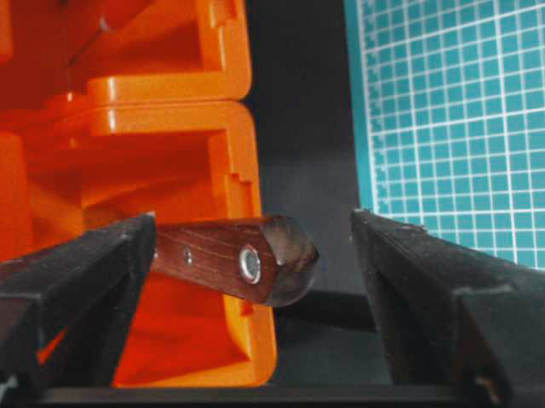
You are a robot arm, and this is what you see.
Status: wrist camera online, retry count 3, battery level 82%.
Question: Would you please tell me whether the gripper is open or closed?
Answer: Open

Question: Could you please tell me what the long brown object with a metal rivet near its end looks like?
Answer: A wooden tool handle

Question: distance from camera to the spot at pixel <263, 229>? Answer in centimetres. Use a full sentence.
Answer: The depth of the spot at pixel <263, 229> is 15.4cm.

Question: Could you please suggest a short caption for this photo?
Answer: Gripper above a workspace

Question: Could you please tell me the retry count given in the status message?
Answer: 3 retries

Question: Measure the straight-line distance from the point at <171, 127> to the spot at pixel <313, 309>. Answer in centimetres. Use a full sentence.
Answer: The segment joining the point at <171, 127> and the spot at pixel <313, 309> has a length of 21.4cm.

